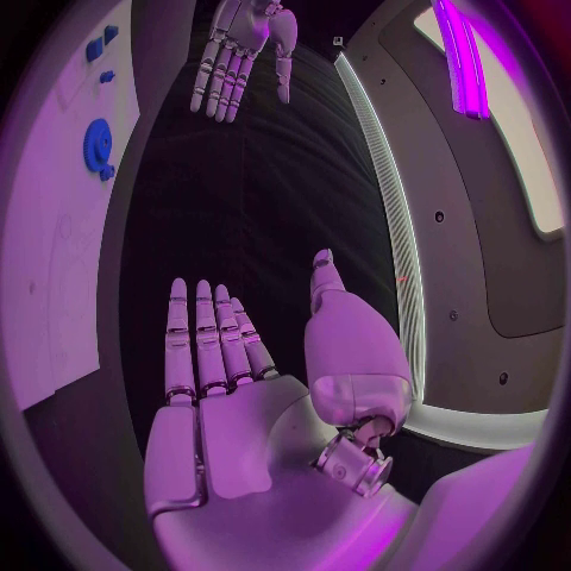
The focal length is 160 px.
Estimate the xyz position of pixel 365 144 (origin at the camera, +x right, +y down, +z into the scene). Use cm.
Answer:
(95.2, -126.9, 139.0)

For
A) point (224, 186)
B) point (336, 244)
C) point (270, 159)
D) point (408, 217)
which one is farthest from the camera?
point (408, 217)

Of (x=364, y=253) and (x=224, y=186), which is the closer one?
(x=224, y=186)

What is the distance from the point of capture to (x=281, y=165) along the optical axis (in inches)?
30.51

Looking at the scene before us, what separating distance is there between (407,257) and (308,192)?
3.638 feet

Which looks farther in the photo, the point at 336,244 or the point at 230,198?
the point at 336,244

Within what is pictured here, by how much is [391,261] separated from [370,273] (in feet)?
1.49

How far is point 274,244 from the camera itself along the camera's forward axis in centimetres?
71.1

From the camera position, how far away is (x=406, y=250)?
4.018 feet

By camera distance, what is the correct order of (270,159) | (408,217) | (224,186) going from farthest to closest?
(408,217), (270,159), (224,186)

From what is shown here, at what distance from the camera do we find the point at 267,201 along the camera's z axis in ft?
2.34

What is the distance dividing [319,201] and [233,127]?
0.58 metres

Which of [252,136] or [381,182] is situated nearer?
[252,136]

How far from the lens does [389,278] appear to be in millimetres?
1265

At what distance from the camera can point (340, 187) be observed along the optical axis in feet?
3.35

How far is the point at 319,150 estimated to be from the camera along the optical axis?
0.95 metres

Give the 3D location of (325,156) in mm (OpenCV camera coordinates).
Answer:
(313, -731, 972)

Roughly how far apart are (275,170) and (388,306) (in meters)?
1.25

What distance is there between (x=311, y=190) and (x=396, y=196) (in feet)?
3.57

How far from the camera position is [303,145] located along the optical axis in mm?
878

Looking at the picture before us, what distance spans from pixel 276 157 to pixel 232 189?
322mm

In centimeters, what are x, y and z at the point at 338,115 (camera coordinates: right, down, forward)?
(55.9, -132.3, 117.1)

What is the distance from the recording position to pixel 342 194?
1.02 m
